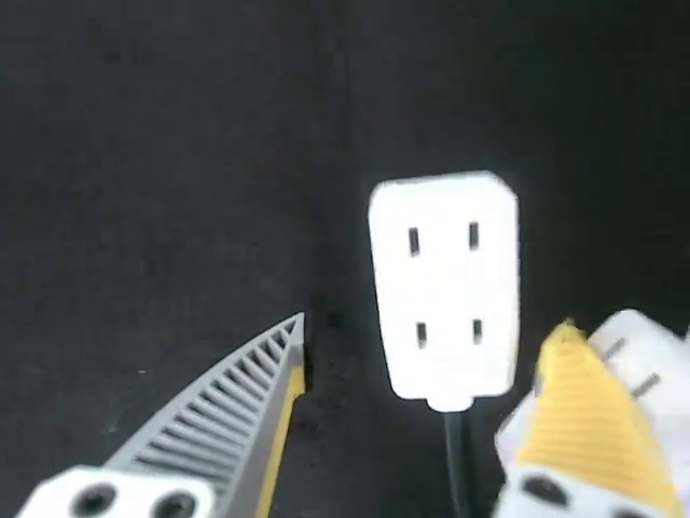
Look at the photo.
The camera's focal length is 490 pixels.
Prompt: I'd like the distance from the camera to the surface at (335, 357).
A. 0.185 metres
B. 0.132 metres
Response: B. 0.132 metres

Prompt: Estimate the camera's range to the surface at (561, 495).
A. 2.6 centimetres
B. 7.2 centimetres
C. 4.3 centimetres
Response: B. 7.2 centimetres

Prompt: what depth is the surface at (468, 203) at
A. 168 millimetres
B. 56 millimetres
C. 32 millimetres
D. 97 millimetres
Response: D. 97 millimetres

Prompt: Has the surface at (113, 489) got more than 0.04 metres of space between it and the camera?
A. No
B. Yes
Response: B. Yes

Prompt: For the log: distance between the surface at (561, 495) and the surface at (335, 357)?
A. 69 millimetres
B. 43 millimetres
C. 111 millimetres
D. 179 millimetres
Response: A. 69 millimetres

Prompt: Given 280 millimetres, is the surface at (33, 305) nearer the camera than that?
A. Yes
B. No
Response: A. Yes

